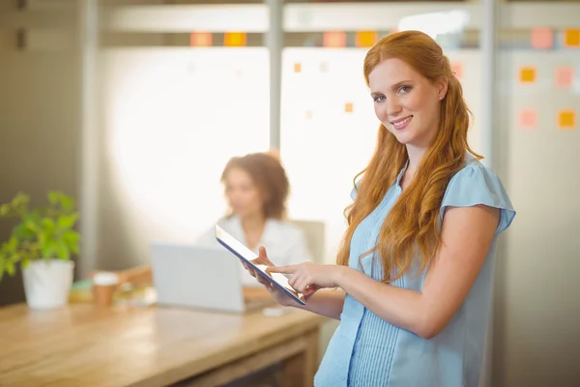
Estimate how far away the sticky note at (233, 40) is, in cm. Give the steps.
Opposite edges: (223, 39), (246, 39)
Physical span: about 12.8 cm
Apparent span = 246 - 223 = 23 px
Focal length: about 840 px
Depth = focal length * physical span / apparent span = 840 * 12.8 / 23 = 467.5 cm
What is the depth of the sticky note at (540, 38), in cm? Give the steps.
Opposite edges: (530, 38), (553, 38)
Physical span: about 10.9 cm
Apparent span = 553 - 530 = 23 px
Depth = focal length * physical span / apparent span = 840 * 10.9 / 23 = 398.1 cm
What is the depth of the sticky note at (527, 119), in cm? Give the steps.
Opposite edges: (527, 108), (527, 127)
Physical span: about 9.3 cm
Apparent span = 127 - 108 = 19 px
Depth = focal length * physical span / apparent span = 840 * 9.3 / 19 = 411.2 cm
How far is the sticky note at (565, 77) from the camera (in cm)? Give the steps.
Opposite edges: (563, 66), (563, 87)
Physical span: about 10.1 cm
Apparent span = 87 - 66 = 21 px
Depth = focal length * physical span / apparent span = 840 * 10.1 / 21 = 404.0 cm
